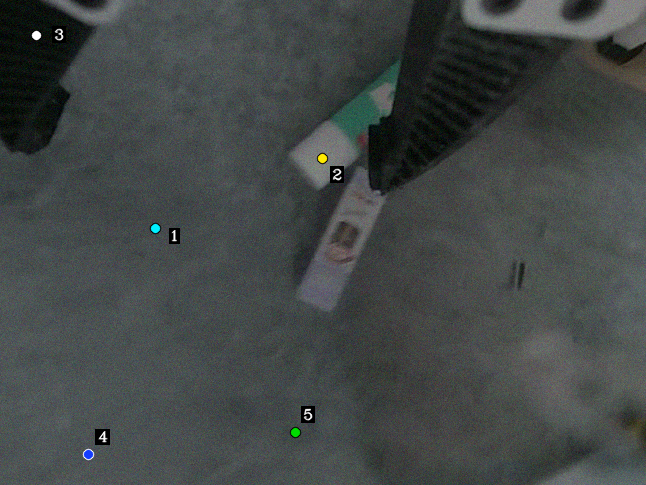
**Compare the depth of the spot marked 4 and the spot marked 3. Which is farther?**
The spot marked 4.

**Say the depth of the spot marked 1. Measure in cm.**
Roughly 20.3 centimeters.

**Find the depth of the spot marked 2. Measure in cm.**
Roughly 20.3 centimeters.

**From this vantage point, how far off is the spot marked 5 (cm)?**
Roughly 21.0 centimeters.

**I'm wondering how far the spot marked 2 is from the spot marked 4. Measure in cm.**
Roughly 15.2 centimeters.

